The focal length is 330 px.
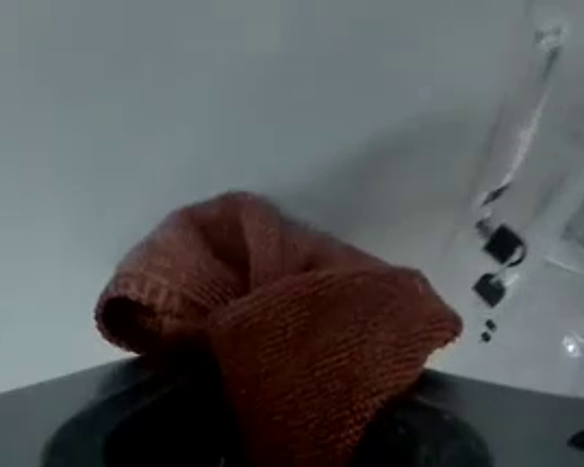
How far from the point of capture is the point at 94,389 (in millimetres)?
64

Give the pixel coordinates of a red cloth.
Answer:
(289,329)

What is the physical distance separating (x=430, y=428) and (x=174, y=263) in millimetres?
74

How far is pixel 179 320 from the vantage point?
0.086 metres

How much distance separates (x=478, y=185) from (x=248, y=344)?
5.70 inches

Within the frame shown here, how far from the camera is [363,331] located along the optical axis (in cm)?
7.9

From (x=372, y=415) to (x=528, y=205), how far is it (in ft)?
0.833

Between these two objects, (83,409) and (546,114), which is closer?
(83,409)

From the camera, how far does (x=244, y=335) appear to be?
3.27 inches

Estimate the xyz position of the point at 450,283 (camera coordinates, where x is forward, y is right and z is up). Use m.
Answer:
(0.246, 0.122, -0.040)

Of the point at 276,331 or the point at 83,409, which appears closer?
the point at 83,409

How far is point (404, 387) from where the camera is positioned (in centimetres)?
7.5

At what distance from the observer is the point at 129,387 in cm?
6.7

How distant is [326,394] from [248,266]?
0.042 meters

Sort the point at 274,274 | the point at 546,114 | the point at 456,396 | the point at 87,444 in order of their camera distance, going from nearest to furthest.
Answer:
the point at 87,444 → the point at 456,396 → the point at 274,274 → the point at 546,114

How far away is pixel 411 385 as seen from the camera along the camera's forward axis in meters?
0.075

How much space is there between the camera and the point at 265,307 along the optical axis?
0.083 meters

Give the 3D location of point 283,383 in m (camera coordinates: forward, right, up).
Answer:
(0.079, -0.002, -0.037)
